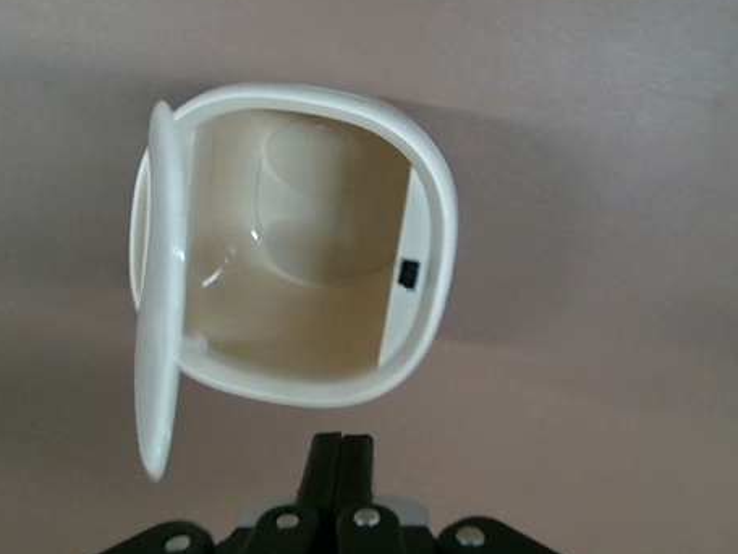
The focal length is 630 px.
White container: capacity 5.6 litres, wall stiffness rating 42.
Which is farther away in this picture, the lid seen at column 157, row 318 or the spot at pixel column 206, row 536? The lid seen at column 157, row 318
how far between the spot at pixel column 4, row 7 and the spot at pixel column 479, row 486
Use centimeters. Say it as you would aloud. Forty-three centimetres
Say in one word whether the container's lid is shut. Open
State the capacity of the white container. 5.6 litres
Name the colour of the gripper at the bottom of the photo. Black, with silver screws
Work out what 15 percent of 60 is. It is 9
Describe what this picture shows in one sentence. A white plastic container with its lid flipped open stands empty on a plain greyish-brown surface, with a black gripper at the bottom edge.
